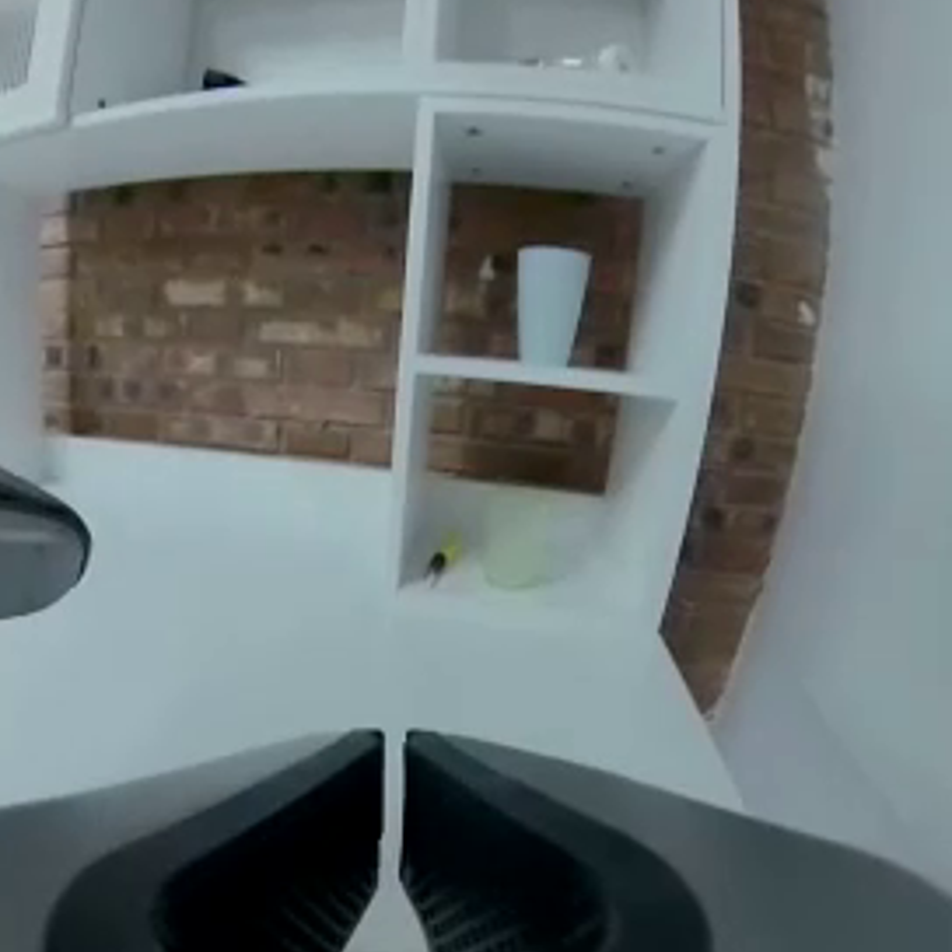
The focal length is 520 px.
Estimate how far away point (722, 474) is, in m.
0.78
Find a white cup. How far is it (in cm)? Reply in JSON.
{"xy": [551, 302], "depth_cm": 53.8}
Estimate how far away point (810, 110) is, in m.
0.61
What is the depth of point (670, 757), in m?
0.35
